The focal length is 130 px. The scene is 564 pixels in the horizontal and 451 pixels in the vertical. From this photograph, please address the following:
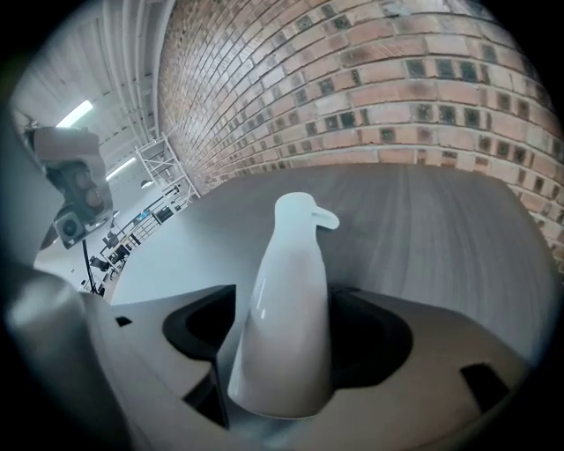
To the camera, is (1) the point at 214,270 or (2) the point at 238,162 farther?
(2) the point at 238,162

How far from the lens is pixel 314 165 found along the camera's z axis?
1.715 ft

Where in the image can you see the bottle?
(289, 308)

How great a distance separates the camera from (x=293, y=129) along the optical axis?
1.553 feet

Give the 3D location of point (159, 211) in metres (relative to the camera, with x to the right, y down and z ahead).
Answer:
(-2.955, -0.240, 2.533)

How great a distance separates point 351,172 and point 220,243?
1.119ft

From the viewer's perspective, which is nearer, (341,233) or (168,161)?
(341,233)

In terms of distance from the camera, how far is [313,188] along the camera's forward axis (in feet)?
0.969

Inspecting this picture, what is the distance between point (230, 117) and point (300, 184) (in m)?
0.685

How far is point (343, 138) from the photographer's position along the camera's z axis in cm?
37.9

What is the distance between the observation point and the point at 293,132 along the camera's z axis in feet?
1.572

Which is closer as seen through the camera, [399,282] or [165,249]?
[399,282]

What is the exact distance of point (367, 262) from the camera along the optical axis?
0.122 metres

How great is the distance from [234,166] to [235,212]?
0.759m

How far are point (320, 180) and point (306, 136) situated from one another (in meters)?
0.266

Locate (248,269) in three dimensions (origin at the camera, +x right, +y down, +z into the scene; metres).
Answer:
(-0.045, 0.065, 0.175)

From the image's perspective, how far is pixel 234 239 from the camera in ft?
0.808

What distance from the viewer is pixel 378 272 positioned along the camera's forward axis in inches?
4.27
